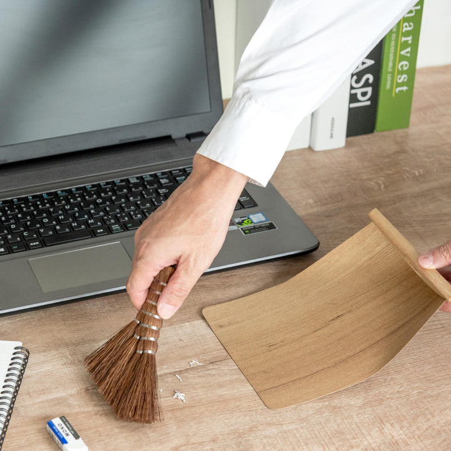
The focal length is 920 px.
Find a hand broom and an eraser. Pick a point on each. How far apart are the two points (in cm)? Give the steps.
Hand broom: at (132, 361), depth: about 88.1 cm
Eraser: at (65, 435), depth: about 82.5 cm
Difference across the image: about 7.9 cm
Depth difference = 88.1 - 82.5 = 5.6 cm
Straight-line distance = sqrt(difference across the image^2 + depth difference^2) = sqrt(7.9^2 + 5.6^2) = 9.7 cm
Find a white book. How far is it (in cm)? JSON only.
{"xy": [331, 120], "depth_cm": 129.0}
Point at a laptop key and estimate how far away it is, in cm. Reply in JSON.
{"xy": [66, 237], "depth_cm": 104.3}
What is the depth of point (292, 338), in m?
0.93
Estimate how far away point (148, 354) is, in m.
0.88
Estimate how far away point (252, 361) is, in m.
0.91
